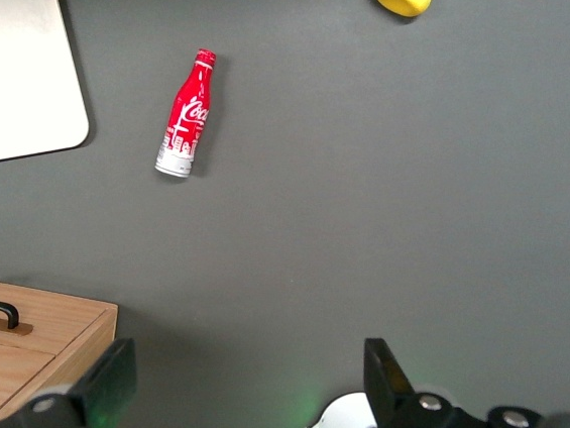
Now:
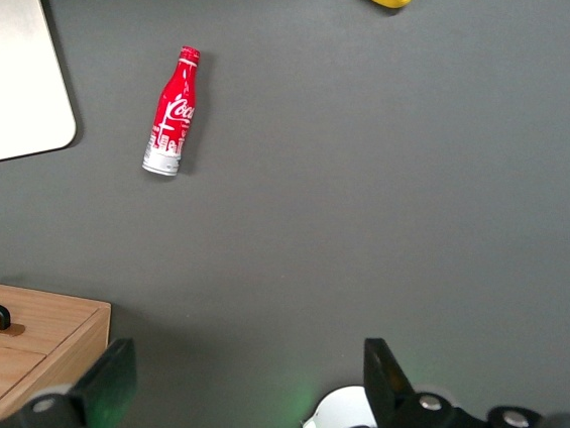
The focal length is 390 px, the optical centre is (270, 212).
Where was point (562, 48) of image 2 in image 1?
out of view
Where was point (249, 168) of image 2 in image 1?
[261, 171]
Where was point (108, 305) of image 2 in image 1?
[115, 306]
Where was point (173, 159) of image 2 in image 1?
[186, 161]
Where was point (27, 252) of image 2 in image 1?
[35, 252]
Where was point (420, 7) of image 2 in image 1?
[434, 16]
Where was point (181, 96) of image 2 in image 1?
[196, 98]
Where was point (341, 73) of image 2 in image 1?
[355, 79]
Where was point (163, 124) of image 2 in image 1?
[178, 126]
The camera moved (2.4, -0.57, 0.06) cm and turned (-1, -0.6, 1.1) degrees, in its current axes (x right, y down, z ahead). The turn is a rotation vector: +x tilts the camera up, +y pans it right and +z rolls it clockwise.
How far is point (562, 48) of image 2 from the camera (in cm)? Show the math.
Match in image 1: out of view, so can't triangulate
Depth ≈ 57.2 cm
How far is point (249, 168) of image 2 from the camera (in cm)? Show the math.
Match in image 1: (261, 171)
Lens distortion: small
With the camera's turn undone = (261, 171) rotated by (1, 0.6, -1.1) degrees = (264, 164)
Disparity in x = 264 − 249 = 15 px
Pixels from centre = 264 − 270 = -6 px
Depth = (focal length × move right − pixels from centre × move ahead) / disparity = (390 × 2.4 − (-6) × 0.06) / 15 = (936 − (-0.36)) / 15 = 936.36 / 15 = 62.4 cm
